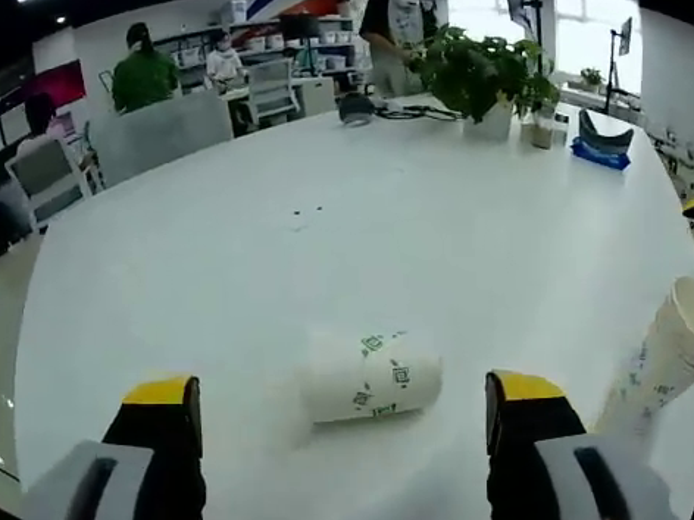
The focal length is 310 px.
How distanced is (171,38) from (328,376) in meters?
5.24

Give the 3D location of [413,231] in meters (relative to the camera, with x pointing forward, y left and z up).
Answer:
(0.401, -0.088, 0.037)

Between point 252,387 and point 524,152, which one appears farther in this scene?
point 524,152

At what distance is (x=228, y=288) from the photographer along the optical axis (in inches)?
13.29

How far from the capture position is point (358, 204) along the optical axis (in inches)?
18.58

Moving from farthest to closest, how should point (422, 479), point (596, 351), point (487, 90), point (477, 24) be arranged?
point (477, 24) → point (487, 90) → point (596, 351) → point (422, 479)

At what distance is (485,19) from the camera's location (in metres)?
3.98

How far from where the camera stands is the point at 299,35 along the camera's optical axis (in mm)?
3131

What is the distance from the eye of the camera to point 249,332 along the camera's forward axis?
28.4cm

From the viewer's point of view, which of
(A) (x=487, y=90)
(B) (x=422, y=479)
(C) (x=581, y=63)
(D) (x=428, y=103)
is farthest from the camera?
(C) (x=581, y=63)

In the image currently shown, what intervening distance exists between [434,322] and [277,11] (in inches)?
241.27

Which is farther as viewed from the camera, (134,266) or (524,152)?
(524,152)

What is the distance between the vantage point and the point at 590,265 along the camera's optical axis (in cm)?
30.5

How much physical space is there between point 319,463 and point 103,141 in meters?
0.96

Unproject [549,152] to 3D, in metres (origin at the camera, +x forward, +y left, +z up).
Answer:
(0.637, -0.519, 0.262)

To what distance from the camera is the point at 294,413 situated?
216mm

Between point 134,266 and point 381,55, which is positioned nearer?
point 134,266

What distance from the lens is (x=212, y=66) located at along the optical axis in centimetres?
310.5

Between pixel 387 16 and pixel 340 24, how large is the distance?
481.4 centimetres

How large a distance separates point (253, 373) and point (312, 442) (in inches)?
3.24

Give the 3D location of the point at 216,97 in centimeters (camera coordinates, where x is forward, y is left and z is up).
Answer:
(83.8, 41.9, 51.4)

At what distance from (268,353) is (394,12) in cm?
170.6

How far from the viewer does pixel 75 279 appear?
1.203 feet
